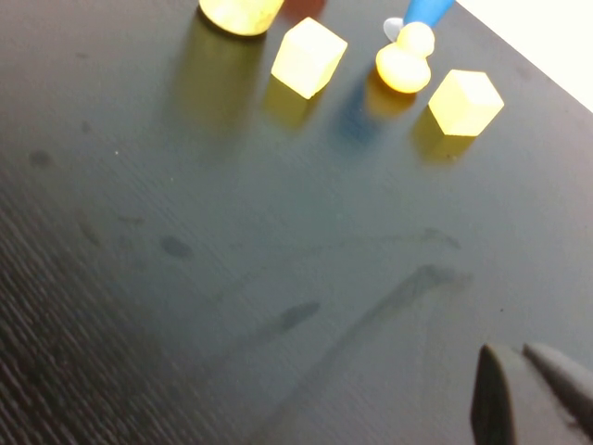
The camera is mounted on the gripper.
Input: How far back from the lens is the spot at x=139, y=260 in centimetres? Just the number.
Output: 29.9
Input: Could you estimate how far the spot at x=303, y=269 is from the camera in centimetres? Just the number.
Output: 33.3
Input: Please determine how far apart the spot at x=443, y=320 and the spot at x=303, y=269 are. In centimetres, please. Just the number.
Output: 9.5
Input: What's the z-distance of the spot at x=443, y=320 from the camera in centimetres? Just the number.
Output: 35.0
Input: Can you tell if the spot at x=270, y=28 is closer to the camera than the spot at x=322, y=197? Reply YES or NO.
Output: NO
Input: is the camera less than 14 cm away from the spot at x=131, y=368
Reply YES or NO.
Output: NO
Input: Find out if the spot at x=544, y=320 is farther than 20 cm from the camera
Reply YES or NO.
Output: YES
